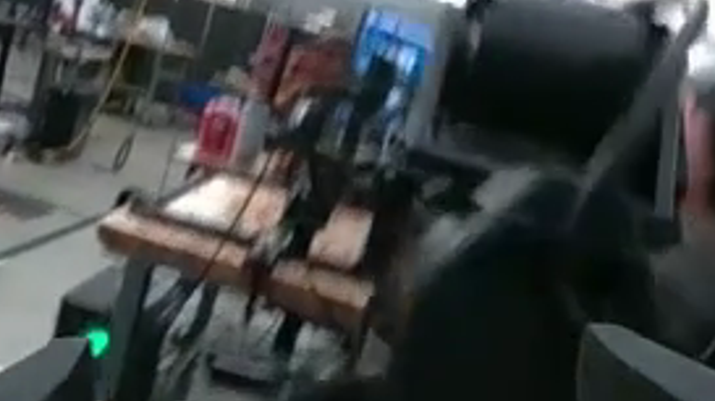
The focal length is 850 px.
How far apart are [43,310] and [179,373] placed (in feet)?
3.281

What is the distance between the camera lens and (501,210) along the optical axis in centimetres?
20.6

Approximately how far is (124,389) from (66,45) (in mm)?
3796

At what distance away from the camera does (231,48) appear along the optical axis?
538.5 cm

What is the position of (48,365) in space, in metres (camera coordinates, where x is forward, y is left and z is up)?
(0.090, 0.034, -0.018)

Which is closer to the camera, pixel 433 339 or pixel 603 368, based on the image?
pixel 603 368

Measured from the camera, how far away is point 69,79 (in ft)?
17.705

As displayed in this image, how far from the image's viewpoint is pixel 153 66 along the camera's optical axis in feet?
17.713

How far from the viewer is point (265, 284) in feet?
5.701

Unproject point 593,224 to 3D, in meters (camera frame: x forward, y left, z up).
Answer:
(0.206, -0.054, -0.006)

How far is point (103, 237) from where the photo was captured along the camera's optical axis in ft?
5.725

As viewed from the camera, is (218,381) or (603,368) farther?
(218,381)

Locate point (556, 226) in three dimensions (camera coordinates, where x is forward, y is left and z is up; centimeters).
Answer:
(20.4, -4.5, -0.6)

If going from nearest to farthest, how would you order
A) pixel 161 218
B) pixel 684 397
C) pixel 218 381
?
pixel 684 397, pixel 161 218, pixel 218 381

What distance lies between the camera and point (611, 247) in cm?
20.7

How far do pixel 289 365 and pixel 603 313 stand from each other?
2628 mm

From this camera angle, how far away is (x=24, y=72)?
5.386 m

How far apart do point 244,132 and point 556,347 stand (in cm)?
189.4

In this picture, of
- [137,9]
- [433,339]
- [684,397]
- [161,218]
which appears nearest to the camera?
[684,397]

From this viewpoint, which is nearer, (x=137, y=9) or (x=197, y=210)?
(x=197, y=210)

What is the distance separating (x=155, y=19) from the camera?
5354 mm

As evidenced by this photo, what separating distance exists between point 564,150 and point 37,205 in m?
4.879

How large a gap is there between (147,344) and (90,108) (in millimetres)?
3583
